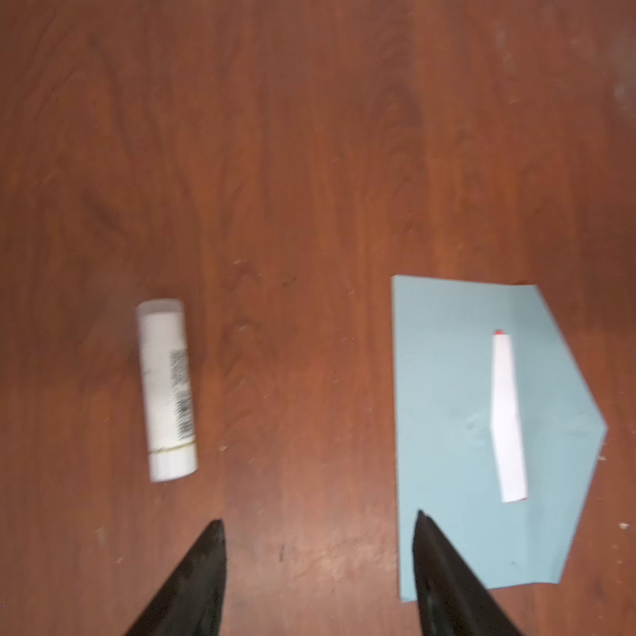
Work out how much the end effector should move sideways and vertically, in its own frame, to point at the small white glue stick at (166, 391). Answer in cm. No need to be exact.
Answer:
9 centimetres left, then 4 centimetres down
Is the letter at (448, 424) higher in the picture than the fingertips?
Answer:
Yes
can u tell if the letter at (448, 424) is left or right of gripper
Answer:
Right
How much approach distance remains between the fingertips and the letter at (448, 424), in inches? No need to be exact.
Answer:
Approx. 6 inches
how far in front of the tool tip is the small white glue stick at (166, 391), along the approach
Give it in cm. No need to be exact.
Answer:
Approx. 11 centimetres
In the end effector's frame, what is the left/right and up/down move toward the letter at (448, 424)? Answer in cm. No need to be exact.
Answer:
10 centimetres right, then 10 centimetres down
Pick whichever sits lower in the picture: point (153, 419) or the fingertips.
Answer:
The fingertips
